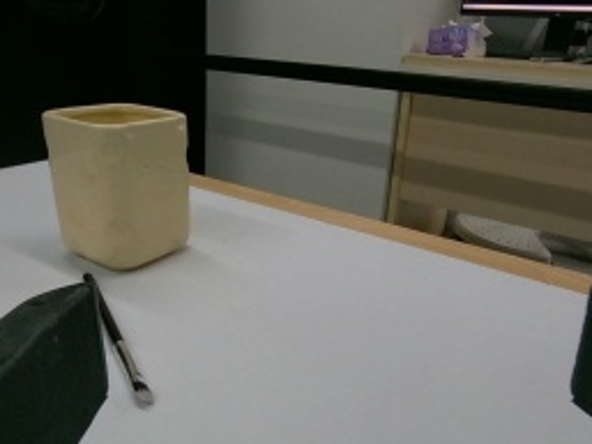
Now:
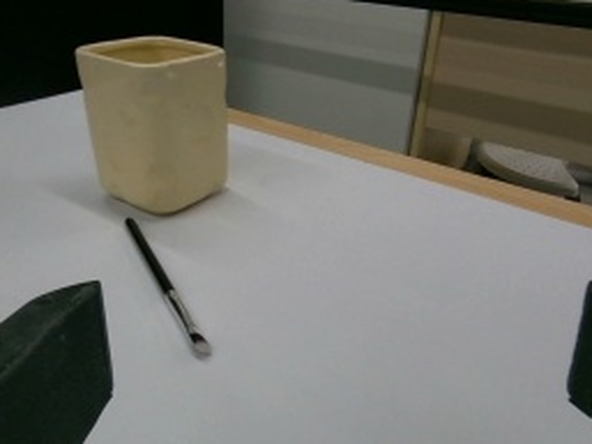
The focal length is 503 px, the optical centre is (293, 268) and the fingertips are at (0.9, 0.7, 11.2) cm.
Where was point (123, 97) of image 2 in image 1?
[84, 156]
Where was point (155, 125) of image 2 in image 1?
[114, 181]
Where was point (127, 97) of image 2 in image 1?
[89, 156]
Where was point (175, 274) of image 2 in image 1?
[126, 325]
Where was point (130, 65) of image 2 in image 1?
[92, 126]
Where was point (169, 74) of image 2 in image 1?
[128, 135]
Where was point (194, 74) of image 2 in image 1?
[154, 136]
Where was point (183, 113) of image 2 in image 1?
[142, 172]
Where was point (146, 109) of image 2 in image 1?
[106, 167]
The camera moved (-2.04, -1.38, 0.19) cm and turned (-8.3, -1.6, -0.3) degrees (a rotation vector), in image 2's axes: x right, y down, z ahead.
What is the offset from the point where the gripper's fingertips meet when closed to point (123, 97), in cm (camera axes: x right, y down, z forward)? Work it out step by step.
Same point in image 1: (84, 156)
Lens distortion: small
With the camera's turn undone = (84, 156) rotated by (8.3, 1.6, 0.3) degrees = (92, 77)
Shift in x = 92 - 123 = -31 px
Pixels from centre = 92 - 293 = -201 px
Depth = (focal length * move right - pixels from centre * move ahead) / shift = (503 * (-2.04) - (-201) * 0.19) / (-31) = (-1026.12 - (-38.19)) / (-31) = -987.93 / (-31) = 31.9 cm
Right of the camera = (x - centre x) * depth / focal length = (123 - 293) * 31.9 / 503 = -10.8 cm
Down from the camera = (y - centre y) * depth / focal length = (97 - 268) * 31.9 / 503 = -10.8 cm
From the fingertips = (right, down, depth) - fingertips = (-10.8, -10.8, 31.9) - (0.9, 0.7, 11.2) = (-11.7, -11.5, 20.7) cm
Between the fingers? no
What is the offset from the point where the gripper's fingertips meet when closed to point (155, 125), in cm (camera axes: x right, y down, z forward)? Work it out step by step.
Same point in image 1: (114, 181)
Lens distortion: small
With the camera's turn undone = (114, 181) rotated by (8.3, 1.6, 0.3) degrees = (124, 104)
Shift in x = 124 - 155 = -31 px
Pixels from centre = 124 - 293 = -169 px
Depth = (focal length * move right - pixels from centre * move ahead) / shift = (503 * (-2.04) - (-169) * 0.19) / (-31) = (-1026.12 - (-32.11)) / (-31) = -994.01 / (-31) = 32.1 cm
Right of the camera = (x - centre x) * depth / focal length = (155 - 293) * 32.1 / 503 = -8.8 cm
Down from the camera = (y - centre y) * depth / focal length = (125 - 268) * 32.1 / 503 = -9.1 cm
From the fingertips = (right, down, depth) - fingertips = (-8.8, -9.1, 32.1) - (0.9, 0.7, 11.2) = (-9.7, -9.8, 20.9) cm
Between the fingers? no
